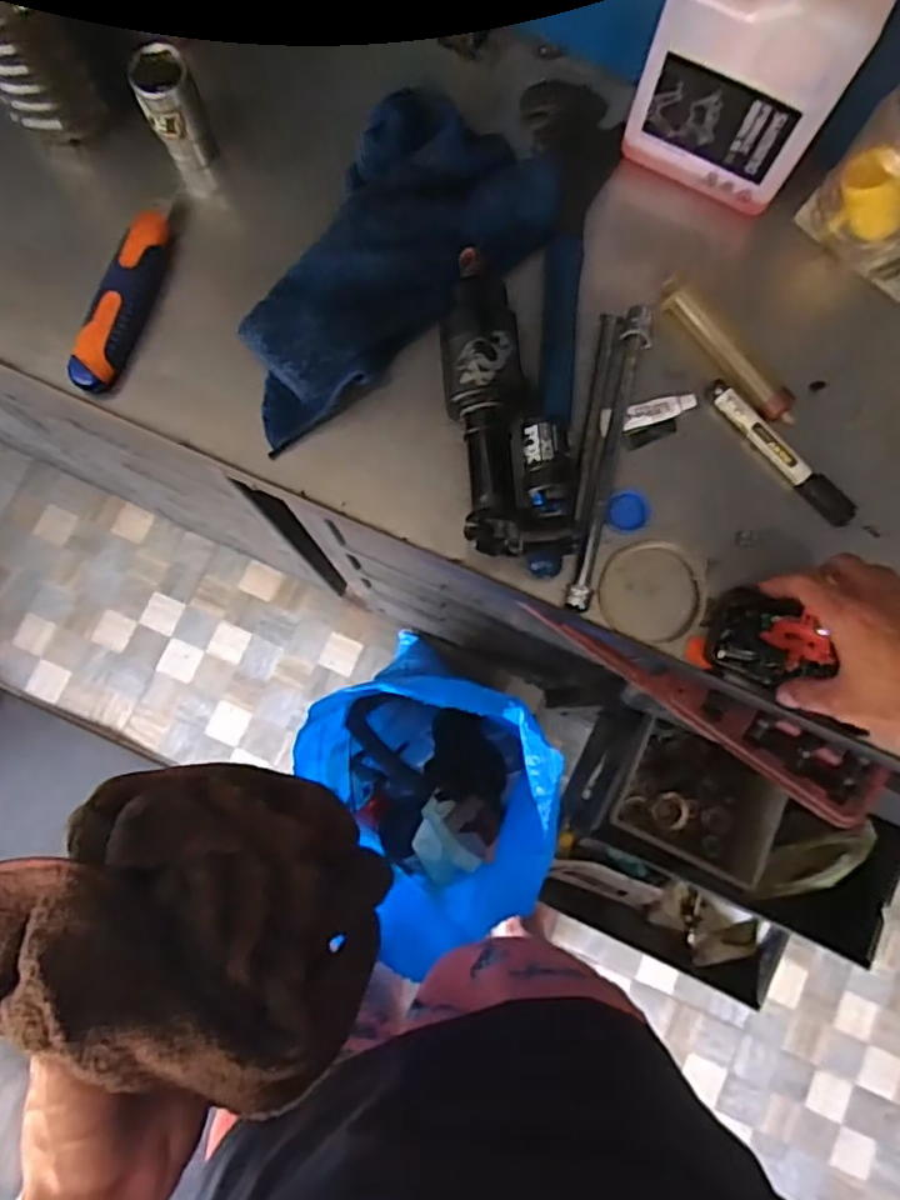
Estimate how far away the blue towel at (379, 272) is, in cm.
56.7
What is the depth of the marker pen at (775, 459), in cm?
56.3
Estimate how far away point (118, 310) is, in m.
0.562
